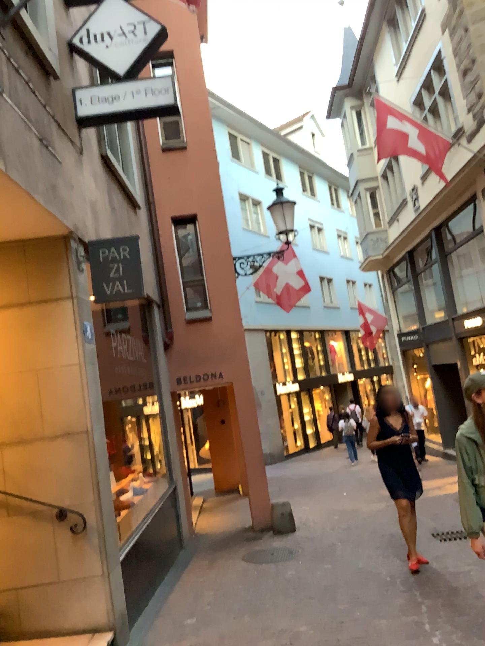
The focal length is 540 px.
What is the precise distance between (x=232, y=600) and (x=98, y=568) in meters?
1.40

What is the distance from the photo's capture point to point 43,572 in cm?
380

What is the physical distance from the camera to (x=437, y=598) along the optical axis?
13.4ft

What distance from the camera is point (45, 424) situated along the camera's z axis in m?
3.95

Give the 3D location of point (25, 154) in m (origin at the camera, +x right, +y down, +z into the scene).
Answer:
(-1.29, -0.97, 3.23)

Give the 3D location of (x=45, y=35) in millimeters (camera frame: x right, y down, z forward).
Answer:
(-1429, -2050, 3949)

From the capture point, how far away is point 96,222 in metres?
4.44

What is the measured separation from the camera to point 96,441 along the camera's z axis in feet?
13.0

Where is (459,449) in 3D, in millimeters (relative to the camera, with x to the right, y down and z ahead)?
(1229, 750, 3047)

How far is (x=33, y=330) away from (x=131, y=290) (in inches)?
30.8

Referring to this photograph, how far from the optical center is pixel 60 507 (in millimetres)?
3867

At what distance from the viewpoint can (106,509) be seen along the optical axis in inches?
153

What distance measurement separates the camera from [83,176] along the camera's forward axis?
4.44 meters

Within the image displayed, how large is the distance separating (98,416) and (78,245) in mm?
1324

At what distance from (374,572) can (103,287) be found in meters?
3.38

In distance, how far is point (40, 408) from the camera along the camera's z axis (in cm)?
396
